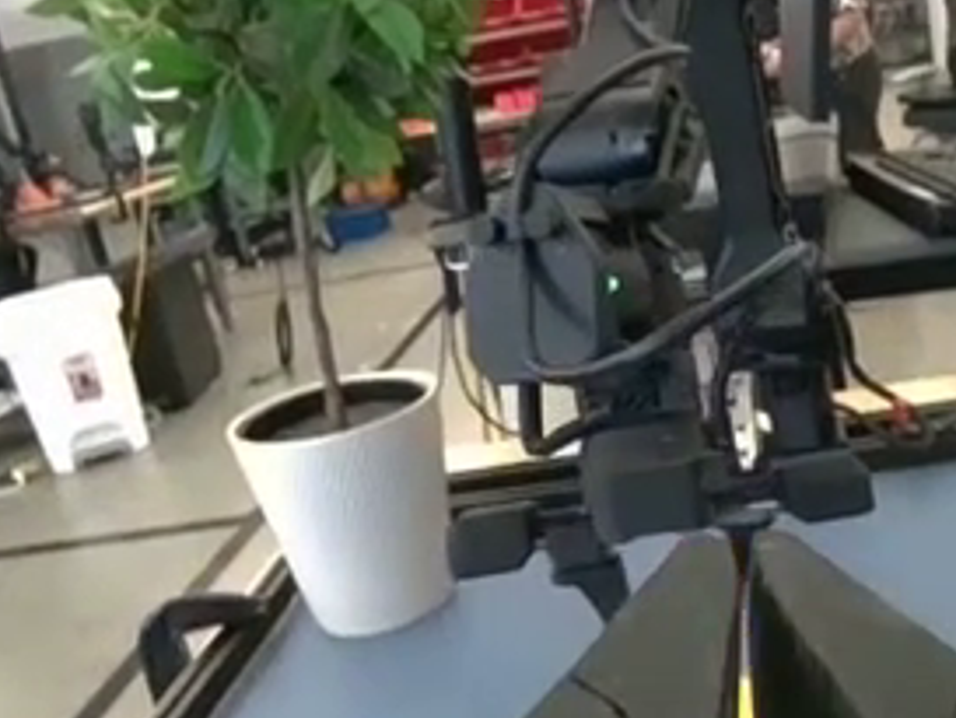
> The white plant pot near (x=351, y=488): how wide?
0.106 meters
> Please report the distance between the lens and the white plant pot near (x=351, y=488).
0.663 meters
